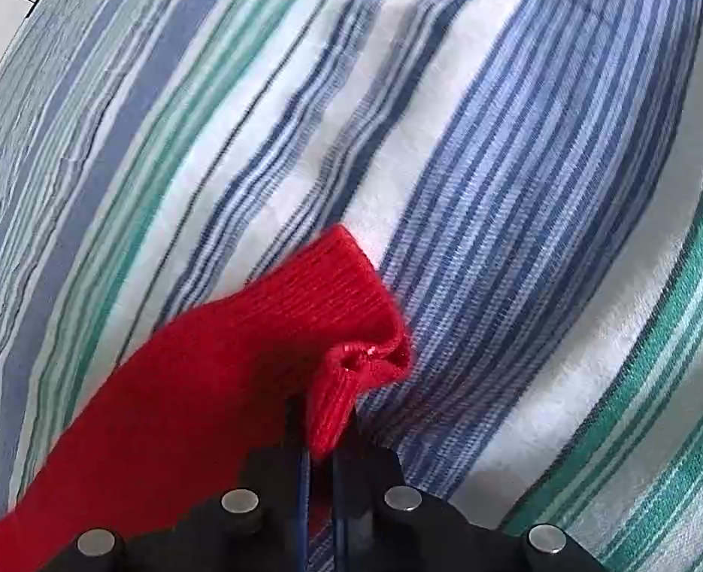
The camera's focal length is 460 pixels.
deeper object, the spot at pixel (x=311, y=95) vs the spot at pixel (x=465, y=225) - The spot at pixel (x=311, y=95)
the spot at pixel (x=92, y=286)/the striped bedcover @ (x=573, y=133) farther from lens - The spot at pixel (x=92, y=286)
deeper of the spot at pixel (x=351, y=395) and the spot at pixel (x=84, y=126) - The spot at pixel (x=84, y=126)
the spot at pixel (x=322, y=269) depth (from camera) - 0.119 m
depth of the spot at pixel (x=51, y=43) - 0.529 m
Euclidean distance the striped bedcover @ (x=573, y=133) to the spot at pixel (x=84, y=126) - 0.297 m
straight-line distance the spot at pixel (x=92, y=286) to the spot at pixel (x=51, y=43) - 0.604 m
